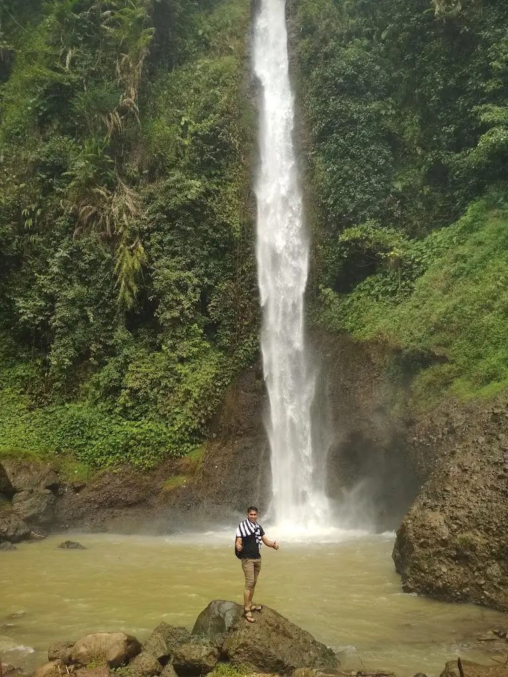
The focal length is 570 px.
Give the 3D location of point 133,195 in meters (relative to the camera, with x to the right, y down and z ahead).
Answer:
(-3.85, -4.59, 18.31)

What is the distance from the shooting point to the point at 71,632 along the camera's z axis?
684 cm

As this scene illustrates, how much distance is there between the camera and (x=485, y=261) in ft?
45.2

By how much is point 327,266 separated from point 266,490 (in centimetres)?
695

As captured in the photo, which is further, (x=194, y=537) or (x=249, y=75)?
(x=249, y=75)

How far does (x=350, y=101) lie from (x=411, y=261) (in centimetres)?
653

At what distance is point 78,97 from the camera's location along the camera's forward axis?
19.2 m

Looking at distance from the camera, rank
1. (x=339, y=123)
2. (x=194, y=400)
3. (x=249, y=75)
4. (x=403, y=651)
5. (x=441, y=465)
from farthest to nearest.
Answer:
(x=249, y=75) → (x=339, y=123) → (x=194, y=400) → (x=441, y=465) → (x=403, y=651)

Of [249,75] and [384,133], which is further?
[249,75]

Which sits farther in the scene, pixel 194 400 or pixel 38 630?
pixel 194 400

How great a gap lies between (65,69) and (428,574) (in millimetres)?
19201

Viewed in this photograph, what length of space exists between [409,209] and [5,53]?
56.0 feet

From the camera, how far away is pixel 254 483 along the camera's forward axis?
14.5 metres

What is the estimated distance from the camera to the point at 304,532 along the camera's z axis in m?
12.6

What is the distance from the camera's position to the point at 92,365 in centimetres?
1669

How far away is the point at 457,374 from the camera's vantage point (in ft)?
40.0

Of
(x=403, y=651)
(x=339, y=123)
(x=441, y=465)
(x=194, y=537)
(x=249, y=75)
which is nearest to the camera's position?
(x=403, y=651)

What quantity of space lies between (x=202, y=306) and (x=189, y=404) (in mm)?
3659

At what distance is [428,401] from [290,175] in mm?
10278

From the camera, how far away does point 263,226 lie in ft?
61.3

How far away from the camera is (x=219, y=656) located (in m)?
5.99

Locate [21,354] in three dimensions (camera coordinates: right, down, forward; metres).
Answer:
(-6.98, 0.47, 17.16)

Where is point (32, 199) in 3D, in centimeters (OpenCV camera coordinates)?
(-722, -451, 1859)
